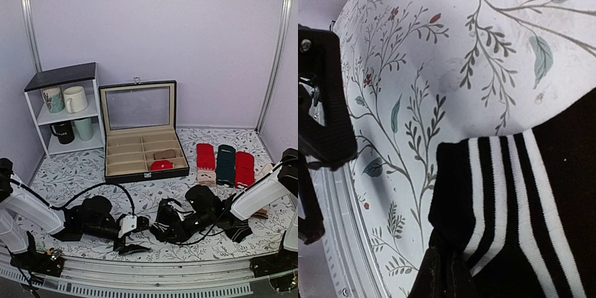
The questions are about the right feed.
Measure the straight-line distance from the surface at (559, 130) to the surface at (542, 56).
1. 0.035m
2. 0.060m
1

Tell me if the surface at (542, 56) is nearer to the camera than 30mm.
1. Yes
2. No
2

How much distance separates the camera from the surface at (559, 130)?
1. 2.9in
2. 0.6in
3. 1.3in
1

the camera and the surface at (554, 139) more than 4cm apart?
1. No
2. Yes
2

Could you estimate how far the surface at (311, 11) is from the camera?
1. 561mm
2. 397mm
2

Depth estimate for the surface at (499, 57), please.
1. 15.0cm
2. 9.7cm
2

